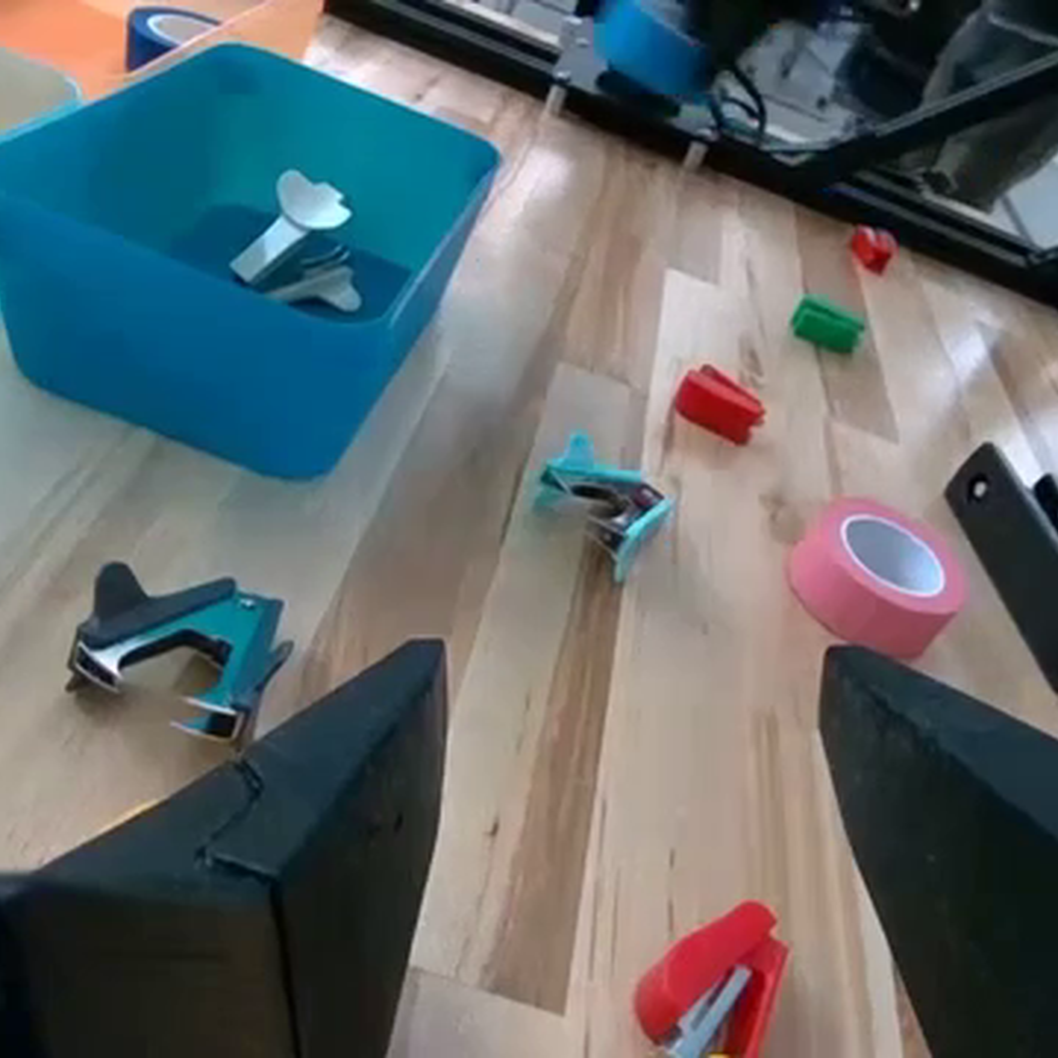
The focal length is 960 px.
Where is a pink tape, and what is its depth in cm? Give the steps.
Pixel: (877, 577)
Edges: (816, 525), (938, 631)
Size in the image = sqrt((938 - 816)^2 + (631 - 525)^2) = 162 px
Physical size: about 5.8 cm
Distance from the camera = focal length * physical size / size in the image = 960 * 5.8 / 162 = 34.4 cm
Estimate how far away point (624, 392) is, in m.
0.428
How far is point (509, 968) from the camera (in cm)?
22.1
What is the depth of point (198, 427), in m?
0.303
